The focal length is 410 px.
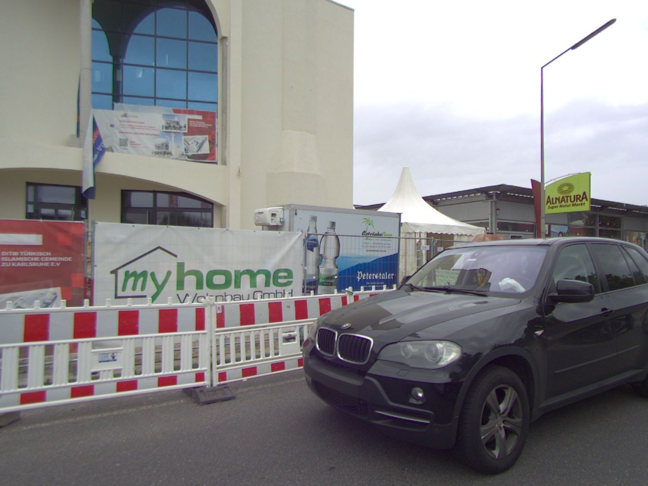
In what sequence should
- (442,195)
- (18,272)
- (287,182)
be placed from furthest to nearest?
1. (442,195)
2. (287,182)
3. (18,272)

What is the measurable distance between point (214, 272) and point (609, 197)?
28.2m

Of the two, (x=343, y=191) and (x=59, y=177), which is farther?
(x=343, y=191)

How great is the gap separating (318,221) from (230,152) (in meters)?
6.27

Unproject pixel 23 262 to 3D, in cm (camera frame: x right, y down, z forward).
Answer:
(-387, 24, 521)

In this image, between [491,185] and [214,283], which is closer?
[214,283]

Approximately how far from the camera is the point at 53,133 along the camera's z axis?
13008mm

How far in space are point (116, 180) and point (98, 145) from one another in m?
1.92

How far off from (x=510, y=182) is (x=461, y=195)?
3456mm

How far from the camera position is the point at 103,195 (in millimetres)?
13642

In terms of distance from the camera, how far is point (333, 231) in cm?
954

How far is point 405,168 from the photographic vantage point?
1999cm

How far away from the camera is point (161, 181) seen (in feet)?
43.7

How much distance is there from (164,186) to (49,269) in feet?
30.8

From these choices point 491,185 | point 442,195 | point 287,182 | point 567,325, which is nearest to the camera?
point 567,325

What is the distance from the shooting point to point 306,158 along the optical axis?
15.9m

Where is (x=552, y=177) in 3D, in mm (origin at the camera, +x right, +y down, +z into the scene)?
(11061, -3028, 20327)

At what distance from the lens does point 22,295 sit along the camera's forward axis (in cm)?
519

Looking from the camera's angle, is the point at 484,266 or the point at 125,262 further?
the point at 125,262

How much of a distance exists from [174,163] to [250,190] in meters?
3.00

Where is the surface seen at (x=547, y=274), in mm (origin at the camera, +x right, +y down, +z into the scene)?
(2465, 330, 4624)

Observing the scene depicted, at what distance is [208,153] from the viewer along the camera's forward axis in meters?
14.7

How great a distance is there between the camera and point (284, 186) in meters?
15.5
